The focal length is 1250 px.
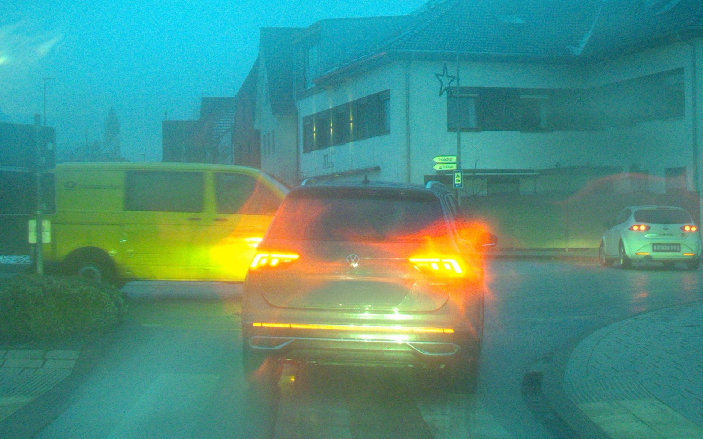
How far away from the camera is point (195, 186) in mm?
17712

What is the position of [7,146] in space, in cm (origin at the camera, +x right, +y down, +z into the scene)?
(-343, -69, 1259)

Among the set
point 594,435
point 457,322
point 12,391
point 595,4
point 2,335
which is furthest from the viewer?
point 595,4

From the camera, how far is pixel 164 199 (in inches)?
696

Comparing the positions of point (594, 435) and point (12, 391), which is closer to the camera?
point (594, 435)

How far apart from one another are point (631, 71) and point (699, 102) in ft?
16.2

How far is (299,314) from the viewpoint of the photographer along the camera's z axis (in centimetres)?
891

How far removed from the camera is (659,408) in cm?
896

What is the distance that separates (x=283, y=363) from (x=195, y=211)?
29.2 feet

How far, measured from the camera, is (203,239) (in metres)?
17.6

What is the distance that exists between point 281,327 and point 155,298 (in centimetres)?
905

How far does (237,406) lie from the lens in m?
9.05

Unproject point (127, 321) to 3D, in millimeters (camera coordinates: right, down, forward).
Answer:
(-2194, 1052, 12436)

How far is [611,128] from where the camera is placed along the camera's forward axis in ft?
162

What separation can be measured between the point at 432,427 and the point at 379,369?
591 mm

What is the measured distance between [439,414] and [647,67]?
39.3 metres

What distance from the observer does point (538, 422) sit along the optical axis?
877 cm

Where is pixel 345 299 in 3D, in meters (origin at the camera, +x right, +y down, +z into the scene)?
(-0.03, 0.60, 8.94)

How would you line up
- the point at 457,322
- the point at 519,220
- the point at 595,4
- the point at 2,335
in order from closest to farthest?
the point at 457,322
the point at 2,335
the point at 519,220
the point at 595,4

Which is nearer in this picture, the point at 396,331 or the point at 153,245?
the point at 396,331

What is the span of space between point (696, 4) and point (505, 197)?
33.1ft

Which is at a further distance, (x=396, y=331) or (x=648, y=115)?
(x=648, y=115)

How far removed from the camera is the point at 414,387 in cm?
880
